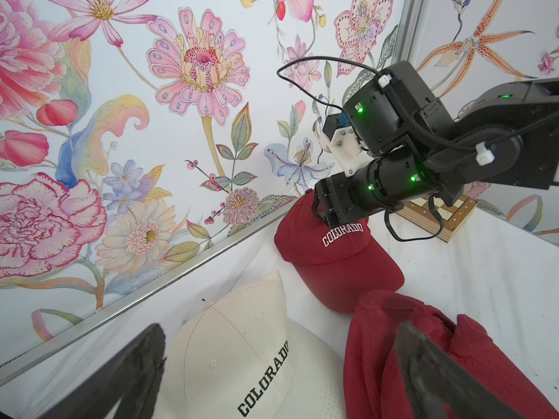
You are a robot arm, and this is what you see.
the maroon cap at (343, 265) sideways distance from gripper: 103 mm to the right.
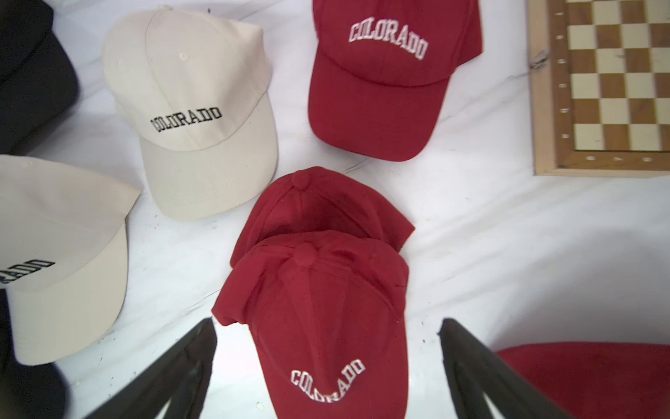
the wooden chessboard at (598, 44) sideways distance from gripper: 288 mm to the right.
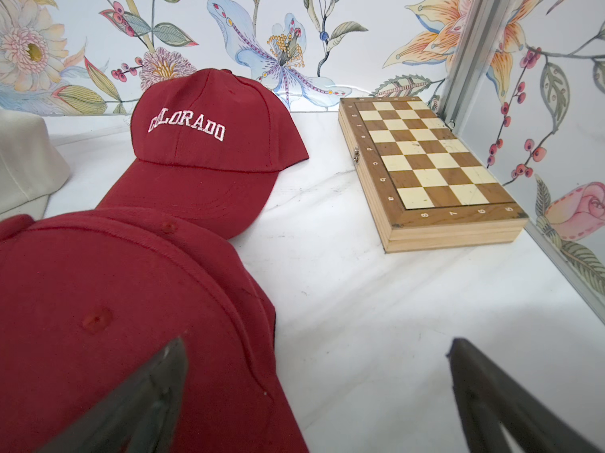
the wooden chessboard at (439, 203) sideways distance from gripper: 106 mm to the right.
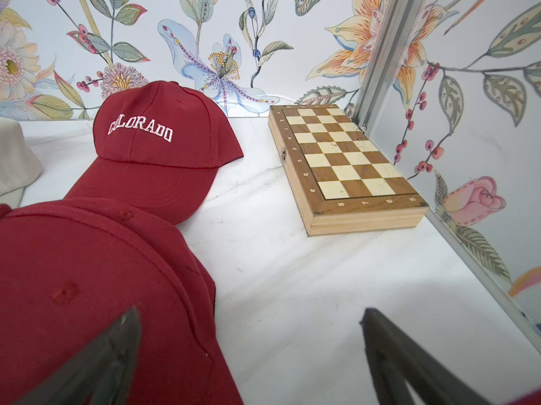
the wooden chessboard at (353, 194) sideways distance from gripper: 106 mm to the right.
